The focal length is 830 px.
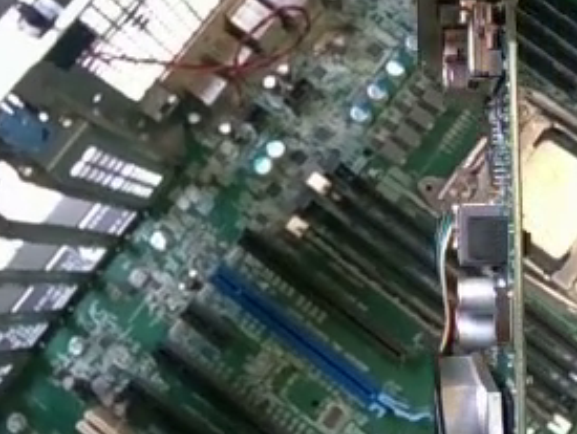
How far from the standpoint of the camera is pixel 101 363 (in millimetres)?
389

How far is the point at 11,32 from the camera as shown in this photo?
0.243m

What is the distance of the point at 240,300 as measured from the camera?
1.216 feet

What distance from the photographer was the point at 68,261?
35.7 centimetres

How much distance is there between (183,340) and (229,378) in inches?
1.05

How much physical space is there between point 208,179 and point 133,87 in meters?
0.063

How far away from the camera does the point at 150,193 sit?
0.376 meters

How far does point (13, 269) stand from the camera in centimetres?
31.6

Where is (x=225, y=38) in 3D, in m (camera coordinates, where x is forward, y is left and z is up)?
(0.375, 0.028, 0.081)

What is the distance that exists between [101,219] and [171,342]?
0.213 ft

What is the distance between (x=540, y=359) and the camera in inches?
13.86

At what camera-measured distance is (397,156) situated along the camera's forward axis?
36.9cm

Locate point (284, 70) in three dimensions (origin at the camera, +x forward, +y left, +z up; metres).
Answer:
(0.374, 0.001, 0.066)

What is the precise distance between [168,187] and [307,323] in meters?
0.089

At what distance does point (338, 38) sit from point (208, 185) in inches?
3.54

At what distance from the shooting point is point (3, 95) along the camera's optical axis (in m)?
0.242

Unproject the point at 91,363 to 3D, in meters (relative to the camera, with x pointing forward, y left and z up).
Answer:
(0.389, 0.086, -0.065)

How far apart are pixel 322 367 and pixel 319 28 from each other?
0.155m
